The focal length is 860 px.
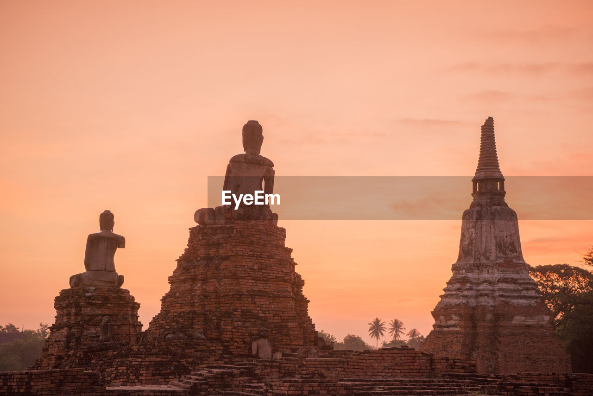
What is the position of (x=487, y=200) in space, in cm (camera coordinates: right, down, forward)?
(937, 10, 4212)

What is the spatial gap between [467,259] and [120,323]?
69.0 ft

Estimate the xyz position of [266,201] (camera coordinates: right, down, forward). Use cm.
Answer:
(-87, 10, 2500)

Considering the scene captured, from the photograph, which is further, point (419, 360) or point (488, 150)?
point (488, 150)

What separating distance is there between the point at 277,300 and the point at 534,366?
19.2 m

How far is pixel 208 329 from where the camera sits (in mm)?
22438

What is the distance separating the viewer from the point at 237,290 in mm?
22781

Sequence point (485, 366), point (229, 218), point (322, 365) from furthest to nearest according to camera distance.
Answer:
point (485, 366) > point (229, 218) > point (322, 365)

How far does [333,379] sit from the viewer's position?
18625mm

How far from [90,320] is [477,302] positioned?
2090 centimetres

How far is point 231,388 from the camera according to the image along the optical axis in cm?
1950

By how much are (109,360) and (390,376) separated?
7532 mm

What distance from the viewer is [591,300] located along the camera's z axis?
145ft

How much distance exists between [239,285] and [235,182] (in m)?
3.55

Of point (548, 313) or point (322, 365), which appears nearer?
point (322, 365)

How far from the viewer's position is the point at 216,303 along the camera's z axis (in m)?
23.0

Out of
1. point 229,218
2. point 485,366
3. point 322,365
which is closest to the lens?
point 322,365

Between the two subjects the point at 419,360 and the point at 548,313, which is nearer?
the point at 419,360

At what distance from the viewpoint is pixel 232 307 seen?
22.7 metres

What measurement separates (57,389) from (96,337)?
22.8ft

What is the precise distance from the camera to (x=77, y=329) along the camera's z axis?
25.0 m

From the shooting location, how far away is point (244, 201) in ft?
80.9

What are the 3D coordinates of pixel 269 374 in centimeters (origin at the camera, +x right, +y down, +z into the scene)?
(-64, 418, 2030)
